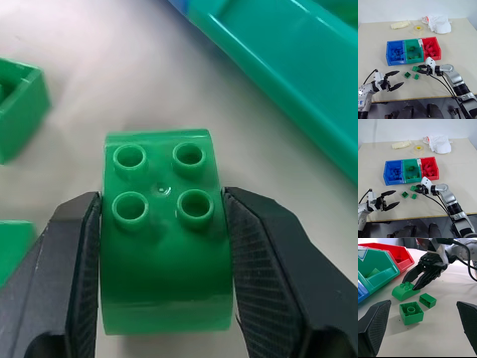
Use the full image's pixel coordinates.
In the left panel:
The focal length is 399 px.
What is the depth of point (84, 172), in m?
0.14
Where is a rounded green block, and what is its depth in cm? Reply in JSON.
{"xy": [163, 230], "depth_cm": 9.3}
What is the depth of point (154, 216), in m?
0.10
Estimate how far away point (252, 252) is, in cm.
7.7
